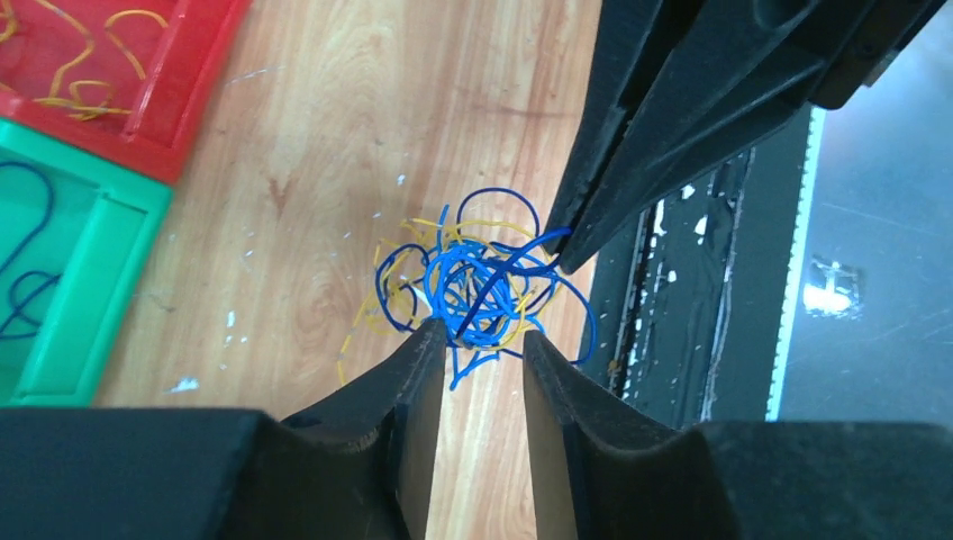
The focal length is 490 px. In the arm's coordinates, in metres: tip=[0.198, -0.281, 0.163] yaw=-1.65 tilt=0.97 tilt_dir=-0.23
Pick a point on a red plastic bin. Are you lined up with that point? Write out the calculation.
Red plastic bin: at (137, 129)
Spot straight below the gripper: (431, 322)
Offset right in the picture ~ -0.143 m
Offset up in the picture ~ 0.087 m
Picture right, in the arm's axes = (cos(yaw), sin(yaw)) = (cos(-1.65), sin(-1.65)) = (-0.079, -0.997)
Picture up, in the arm's axes = (-sin(yaw), cos(yaw)) = (0.997, -0.079)
Move = offset right * picture right + offset up * picture up = -0.143 * (-0.079, -0.997) + 0.087 * (0.997, -0.079) = (0.098, 0.136) m
New position = tip + move = (0.198, -0.281) + (0.098, 0.136) = (0.296, -0.145) m
Length of the move = sqrt(0.098**2 + 0.136**2) = 0.168 m
Lined up (within 0.02 m)? 0.168 >= 0.02, so no
